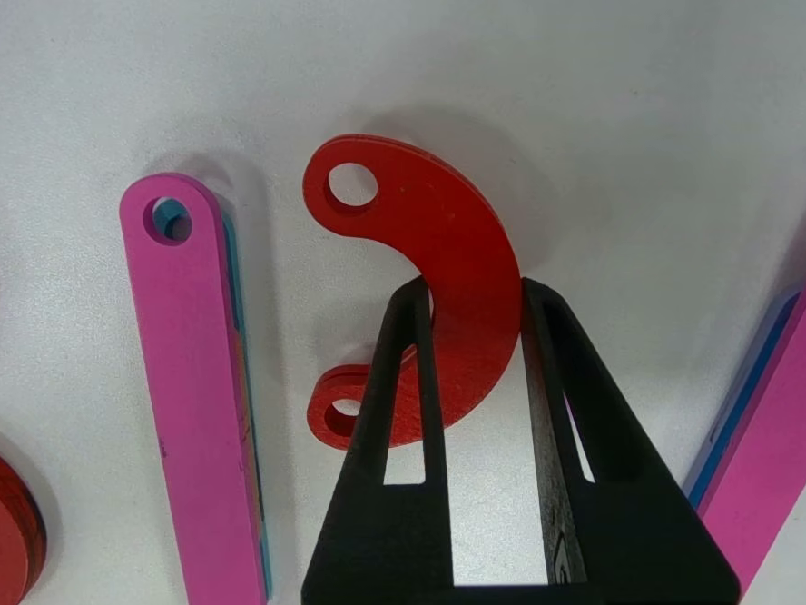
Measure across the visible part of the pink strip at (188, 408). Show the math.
Physical size: about 2.2 cm
Edge pixels: (153, 415), (248, 399)
Apparent size = sqrt((248 - 153)^2 + (415 - 399)^2) = 96 px
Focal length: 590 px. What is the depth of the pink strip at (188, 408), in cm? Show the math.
Depth = focal length * physical size / apparent size = 590 * 2.2 / 96 = 13.5 cm
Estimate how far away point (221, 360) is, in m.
0.127
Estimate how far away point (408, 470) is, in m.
0.151
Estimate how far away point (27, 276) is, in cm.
13.3
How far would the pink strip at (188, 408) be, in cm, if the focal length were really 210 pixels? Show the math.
Depth = focal length * physical size / apparent size = 210 * 2.2 / 96 = 4.8 cm
